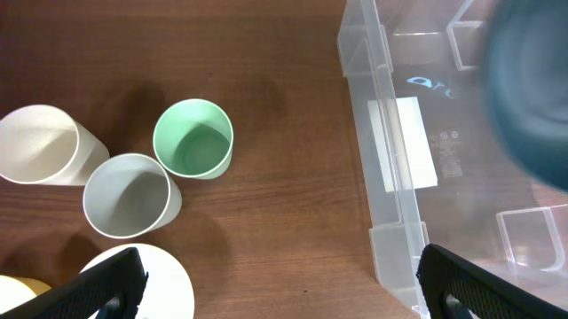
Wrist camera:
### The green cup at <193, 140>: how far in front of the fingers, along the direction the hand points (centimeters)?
25.7 centimeters

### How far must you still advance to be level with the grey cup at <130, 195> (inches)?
8.0 inches

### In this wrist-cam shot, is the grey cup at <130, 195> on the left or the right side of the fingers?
Left

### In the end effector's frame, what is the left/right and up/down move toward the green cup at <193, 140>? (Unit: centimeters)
Left 11.3 centimeters, then down 6.1 centimeters

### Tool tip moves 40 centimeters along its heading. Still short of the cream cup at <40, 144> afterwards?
Nope

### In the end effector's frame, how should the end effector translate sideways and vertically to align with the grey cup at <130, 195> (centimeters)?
Left 17.5 centimeters, then down 10.7 centimeters

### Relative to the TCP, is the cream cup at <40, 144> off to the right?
Nope

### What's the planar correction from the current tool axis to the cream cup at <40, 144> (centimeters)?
Left 26.0 centimeters, then down 4.6 centimeters

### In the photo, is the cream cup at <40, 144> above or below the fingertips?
Above

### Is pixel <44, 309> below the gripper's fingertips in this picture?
Yep

